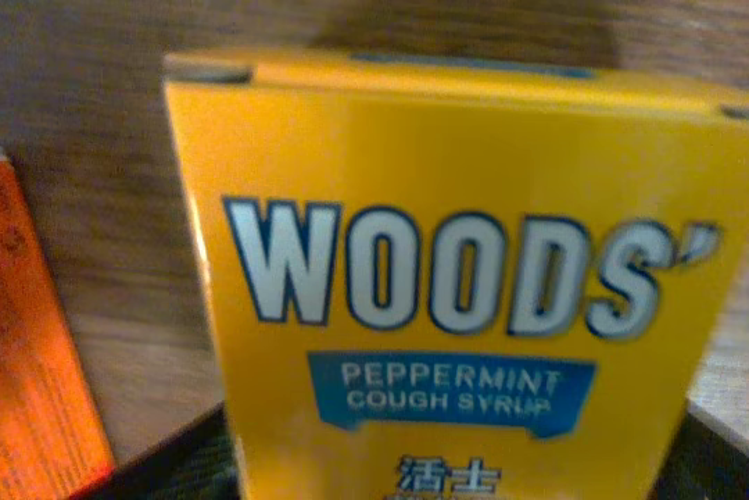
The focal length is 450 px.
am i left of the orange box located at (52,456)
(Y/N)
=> N.
